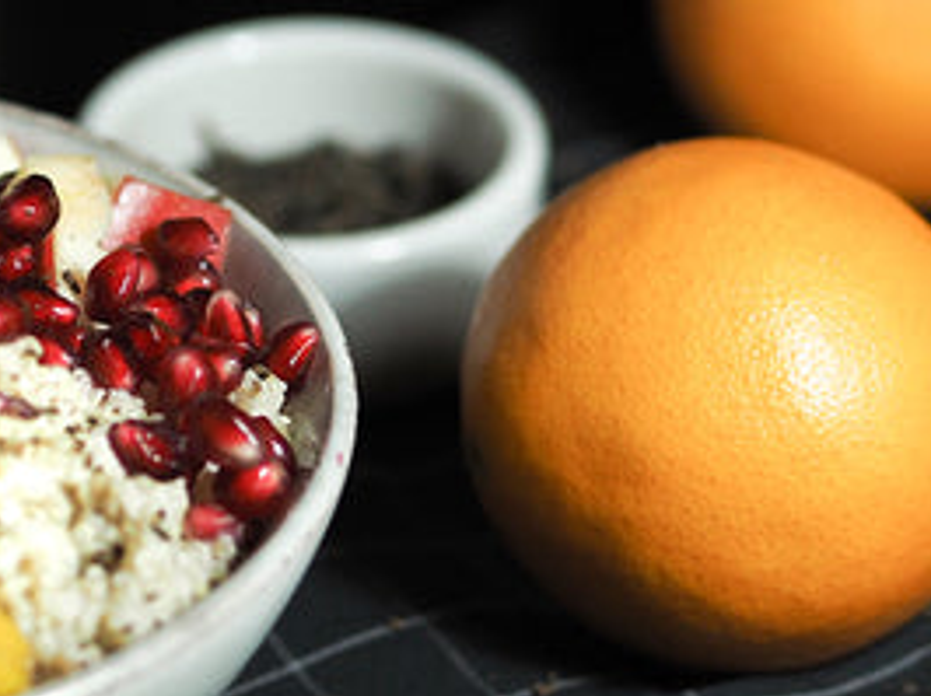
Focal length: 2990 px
Which is nearer to us in this shot, the whole orange at (736, 403) or the white ceramic bowl at (355, 113)? Use a full sentence.
Answer: Between the whole orange at (736, 403) and the white ceramic bowl at (355, 113), the one more in the foreground is the whole orange.
Depth to the surface at (589, 550), please. Measure in centimetres. Use a full sentence.
Answer: The camera is separated from the surface at (589, 550) by 46.2 cm.
Which of the surface at (561, 33) and the surface at (376, 540) is at the greater distance from the camera? Use a full sentence.
Answer: Comparing the surface at (561, 33) with the surface at (376, 540), the object at greater depth is the surface at (561, 33).
What distance is the surface at (848, 487) from the camera at? Measure in centimetres. Tell me briefly.
Answer: The depth at the surface at (848, 487) is 44.9 cm.
what is distance between the whole orange at (736, 403) and the white ceramic bowl at (355, 113)
Measure in centimetres. Use a full sentence.
Answer: The distance separating the whole orange at (736, 403) and the white ceramic bowl at (355, 113) is roughly 16.7 cm.
how far apart the surface at (848, 487) and the surface at (561, 33)
Measure in centimetres. Reply in plain English.
Answer: Straight-line distance, the surface at (848, 487) to the surface at (561, 33): 23.4 cm.
